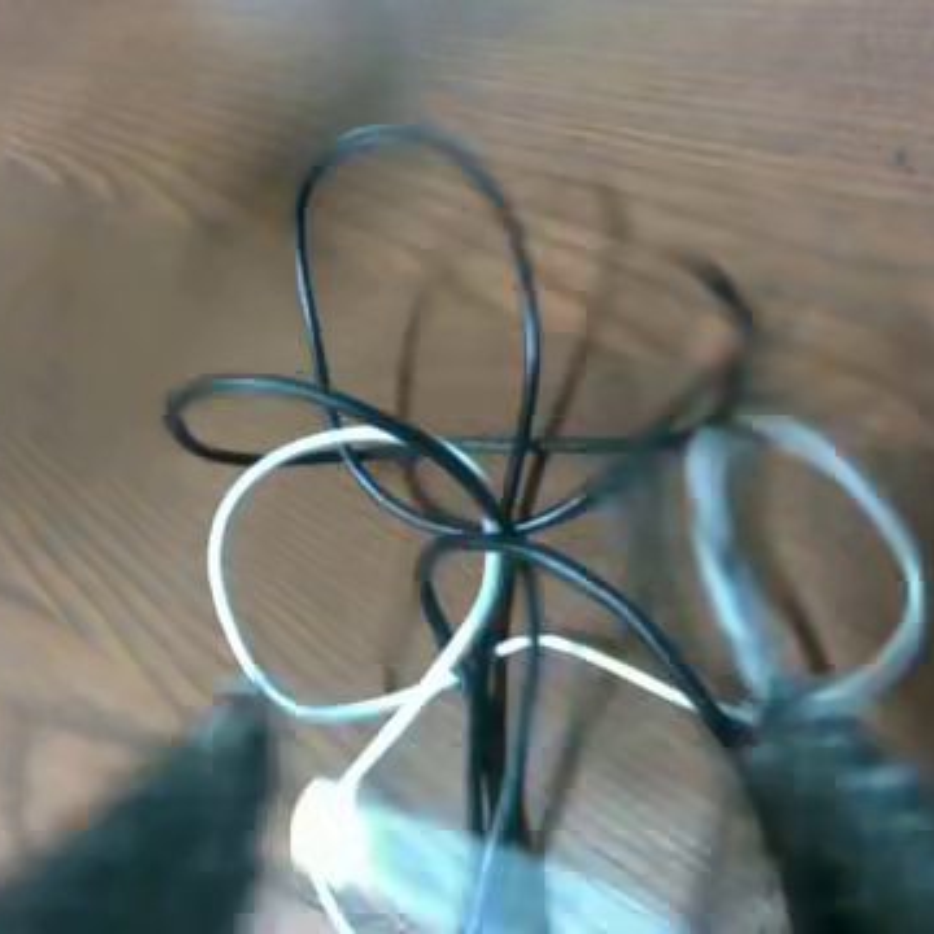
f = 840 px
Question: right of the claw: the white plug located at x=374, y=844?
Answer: No

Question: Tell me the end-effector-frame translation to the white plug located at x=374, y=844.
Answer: 1.4 inches to the left, 4.9 inches down, 3.8 inches forward

